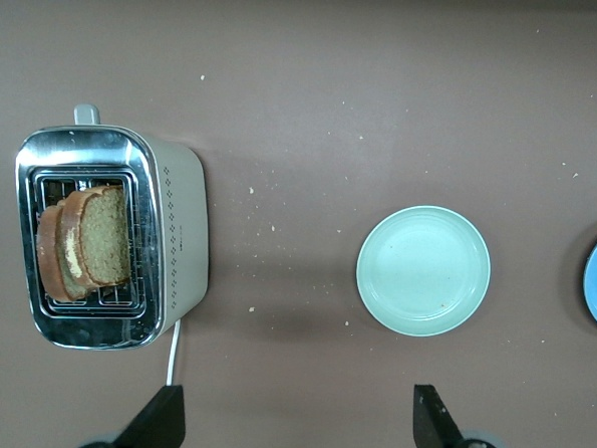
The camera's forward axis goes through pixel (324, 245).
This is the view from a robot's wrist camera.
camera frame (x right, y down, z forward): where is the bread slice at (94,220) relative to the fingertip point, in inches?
-8.7, -3.4, 8.9

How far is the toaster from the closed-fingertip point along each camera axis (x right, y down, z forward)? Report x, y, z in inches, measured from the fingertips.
-10.4, -6.0, 9.5

